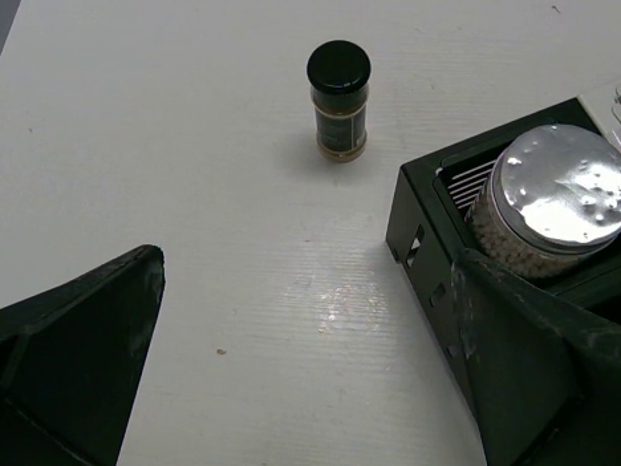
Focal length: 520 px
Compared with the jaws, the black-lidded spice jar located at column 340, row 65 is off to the right.
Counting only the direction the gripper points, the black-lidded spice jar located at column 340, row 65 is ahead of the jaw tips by nineteen centimetres.
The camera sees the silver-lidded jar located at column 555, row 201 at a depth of twenty-two centimetres.
